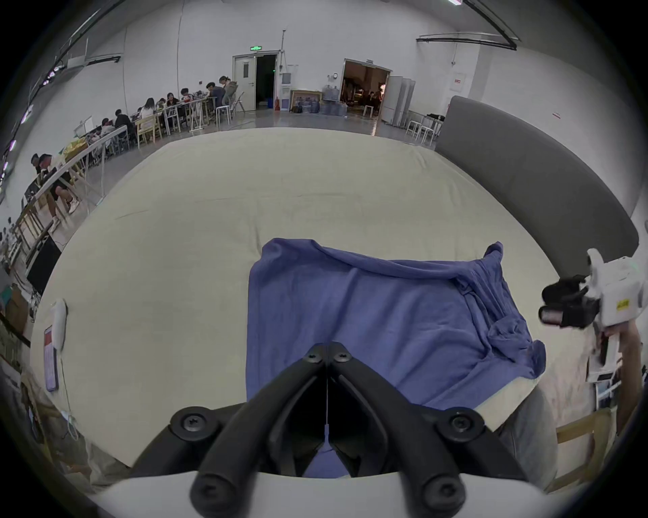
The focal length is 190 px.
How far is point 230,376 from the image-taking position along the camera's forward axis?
191 millimetres

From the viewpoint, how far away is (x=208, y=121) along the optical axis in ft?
11.215

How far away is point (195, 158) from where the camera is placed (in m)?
0.618

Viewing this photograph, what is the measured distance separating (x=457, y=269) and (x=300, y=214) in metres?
0.341

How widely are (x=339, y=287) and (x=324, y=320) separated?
0.192ft

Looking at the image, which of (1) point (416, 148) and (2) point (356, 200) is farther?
(1) point (416, 148)

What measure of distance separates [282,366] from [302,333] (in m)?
0.053

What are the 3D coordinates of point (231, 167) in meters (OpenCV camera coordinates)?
(-0.311, -0.309, 0.551)

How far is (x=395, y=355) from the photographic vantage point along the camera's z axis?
227 millimetres

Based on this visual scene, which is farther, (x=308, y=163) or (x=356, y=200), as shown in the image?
(x=308, y=163)

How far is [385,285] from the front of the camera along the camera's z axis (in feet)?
1.004

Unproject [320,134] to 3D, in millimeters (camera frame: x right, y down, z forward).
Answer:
(-24, -712, 941)

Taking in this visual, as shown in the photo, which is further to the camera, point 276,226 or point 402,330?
point 276,226

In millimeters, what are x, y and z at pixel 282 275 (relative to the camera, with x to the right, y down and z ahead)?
(-65, 25, 296)

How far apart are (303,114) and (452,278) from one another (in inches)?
242.41

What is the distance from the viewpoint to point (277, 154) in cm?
64.9

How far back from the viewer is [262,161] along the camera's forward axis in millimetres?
599

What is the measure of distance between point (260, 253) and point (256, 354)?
17.3 centimetres

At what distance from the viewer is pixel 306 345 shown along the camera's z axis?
23.2 centimetres

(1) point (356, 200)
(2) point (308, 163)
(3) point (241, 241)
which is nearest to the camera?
(3) point (241, 241)

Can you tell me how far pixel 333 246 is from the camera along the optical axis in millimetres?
355

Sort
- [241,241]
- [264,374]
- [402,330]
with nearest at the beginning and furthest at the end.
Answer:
[264,374] → [402,330] → [241,241]

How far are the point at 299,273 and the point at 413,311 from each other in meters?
0.193
